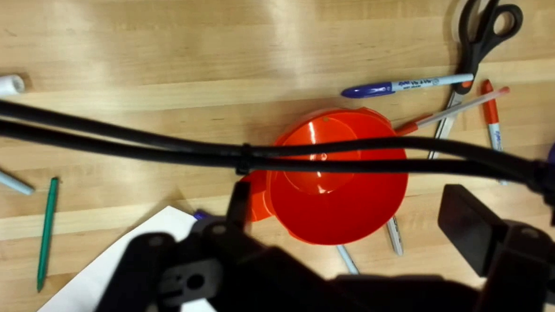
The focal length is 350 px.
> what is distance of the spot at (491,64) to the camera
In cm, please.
39.5
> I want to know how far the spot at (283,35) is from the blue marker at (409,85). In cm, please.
14.8
